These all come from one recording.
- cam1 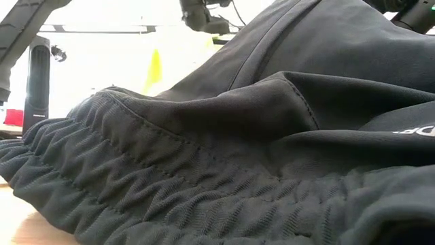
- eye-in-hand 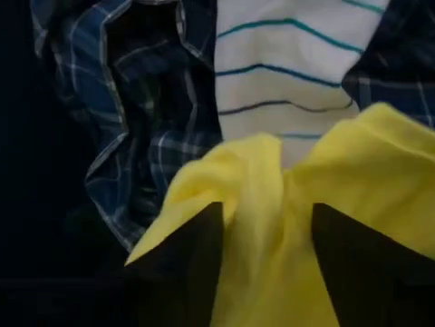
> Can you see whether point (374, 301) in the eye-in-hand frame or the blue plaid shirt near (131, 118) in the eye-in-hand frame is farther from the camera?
blue plaid shirt near (131, 118) in the eye-in-hand frame
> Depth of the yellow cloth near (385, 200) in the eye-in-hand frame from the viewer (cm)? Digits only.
10.4
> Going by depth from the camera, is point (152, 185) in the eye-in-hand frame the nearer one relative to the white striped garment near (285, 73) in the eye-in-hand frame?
no
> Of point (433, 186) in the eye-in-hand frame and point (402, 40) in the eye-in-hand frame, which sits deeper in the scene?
point (402, 40) in the eye-in-hand frame
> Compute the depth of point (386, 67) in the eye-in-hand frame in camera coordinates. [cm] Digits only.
14.5
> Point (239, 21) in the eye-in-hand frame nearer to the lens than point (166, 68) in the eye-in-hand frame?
yes
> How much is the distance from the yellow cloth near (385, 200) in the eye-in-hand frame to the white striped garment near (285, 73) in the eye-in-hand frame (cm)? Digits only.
7.4
